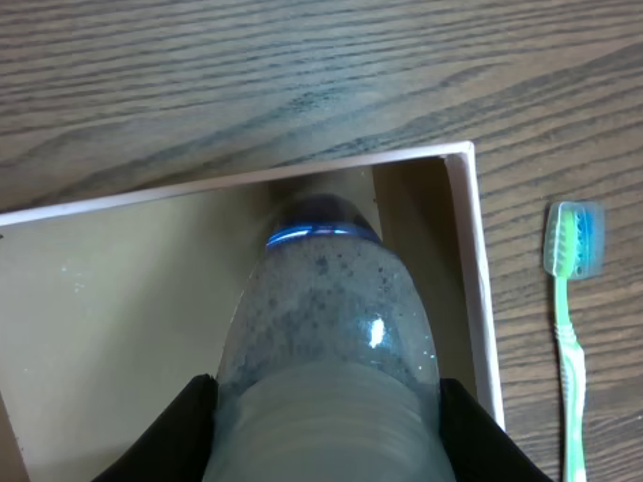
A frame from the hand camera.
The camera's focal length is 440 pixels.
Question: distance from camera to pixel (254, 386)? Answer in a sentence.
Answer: From the viewpoint of this photo, pixel (254, 386) is 0.079m away.

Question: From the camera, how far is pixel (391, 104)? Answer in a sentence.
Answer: Pixel (391, 104) is at a depth of 0.198m.

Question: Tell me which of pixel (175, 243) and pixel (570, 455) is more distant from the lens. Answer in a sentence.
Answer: Of the pair pixel (175, 243) and pixel (570, 455), the one farther out is pixel (570, 455).

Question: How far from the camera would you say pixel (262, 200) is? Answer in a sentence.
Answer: The distance from the camera to pixel (262, 200) is 0.198m.

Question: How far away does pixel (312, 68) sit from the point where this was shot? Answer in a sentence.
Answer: From the lens, pixel (312, 68) is about 0.192m away.

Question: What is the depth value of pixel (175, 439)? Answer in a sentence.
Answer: The depth of pixel (175, 439) is 0.067m.

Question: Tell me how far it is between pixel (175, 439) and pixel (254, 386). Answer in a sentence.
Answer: Measured point to point, pixel (175, 439) and pixel (254, 386) are 0.016m apart.

